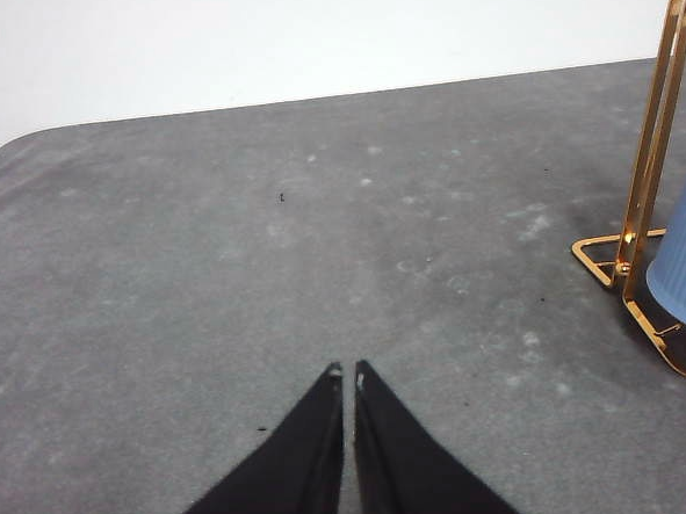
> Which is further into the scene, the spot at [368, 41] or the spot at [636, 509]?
The spot at [368, 41]
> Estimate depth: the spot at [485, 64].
69.4 centimetres
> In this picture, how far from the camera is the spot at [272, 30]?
64.8 centimetres
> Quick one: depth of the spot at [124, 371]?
30.2 centimetres
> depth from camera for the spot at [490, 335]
29.8 centimetres
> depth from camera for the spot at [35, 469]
25.3 centimetres
